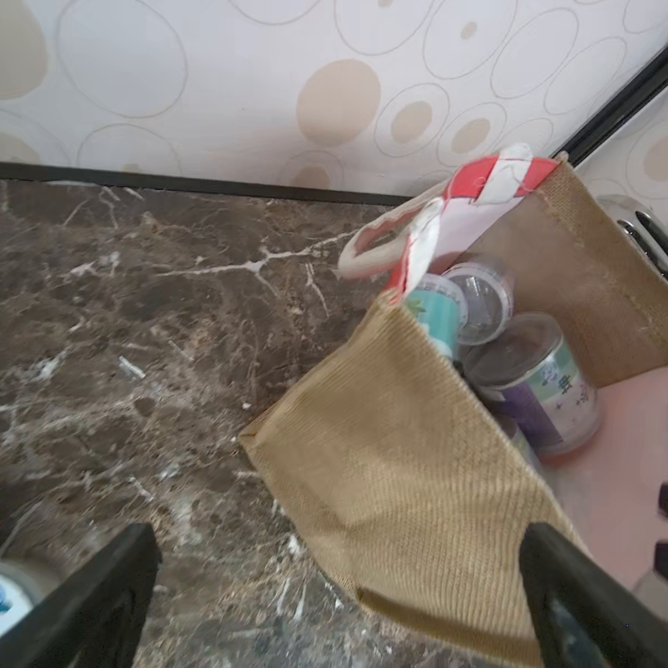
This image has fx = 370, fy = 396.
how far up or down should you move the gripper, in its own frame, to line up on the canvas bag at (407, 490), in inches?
down 2.9

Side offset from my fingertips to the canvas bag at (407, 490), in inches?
right 1.5

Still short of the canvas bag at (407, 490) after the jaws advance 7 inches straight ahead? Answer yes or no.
No.

